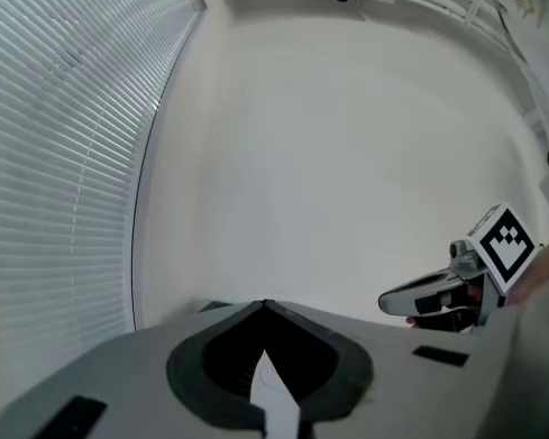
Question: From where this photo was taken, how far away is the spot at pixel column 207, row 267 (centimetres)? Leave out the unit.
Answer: 61.8

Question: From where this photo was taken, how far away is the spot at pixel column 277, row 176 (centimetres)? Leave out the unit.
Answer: 64.7

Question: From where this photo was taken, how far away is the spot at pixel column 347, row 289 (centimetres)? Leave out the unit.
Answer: 57.2

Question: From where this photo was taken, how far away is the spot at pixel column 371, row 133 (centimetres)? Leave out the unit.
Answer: 64.5

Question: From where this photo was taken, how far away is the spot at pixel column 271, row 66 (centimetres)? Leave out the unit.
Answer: 73.1

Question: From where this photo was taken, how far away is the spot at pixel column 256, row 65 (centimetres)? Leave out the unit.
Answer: 74.0

